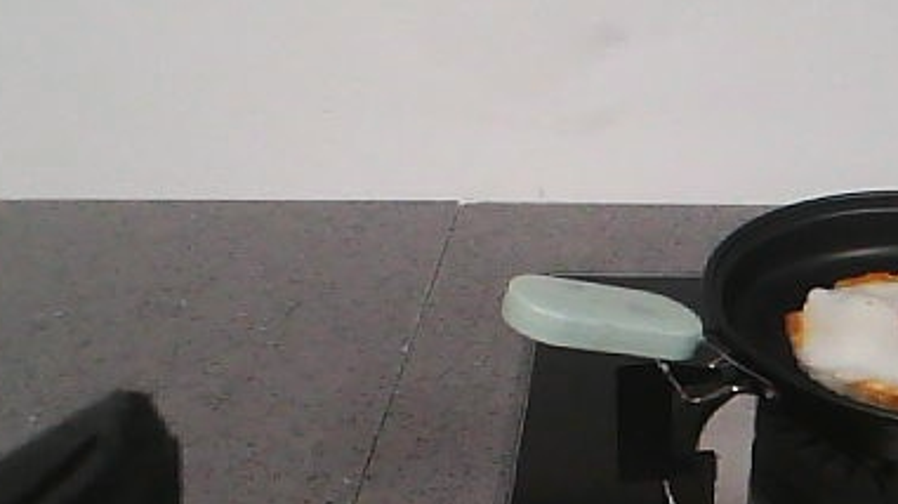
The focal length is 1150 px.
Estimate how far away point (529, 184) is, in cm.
69.1
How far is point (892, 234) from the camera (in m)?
0.466
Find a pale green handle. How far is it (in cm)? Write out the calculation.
Position in the image: (555, 309)
Edge pixels: (503, 303), (701, 333)
Apparent size = √((701 − 503)² + (333 − 303)²) = 200 px
Real size ≈ 6.2 cm
Distance from the camera = focal length × real size ÷ apparent size = 1150 × 6.2 ÷ 200 = 35.6 cm
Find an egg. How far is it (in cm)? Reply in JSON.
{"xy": [868, 337], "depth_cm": 40.0}
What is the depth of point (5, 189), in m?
0.709
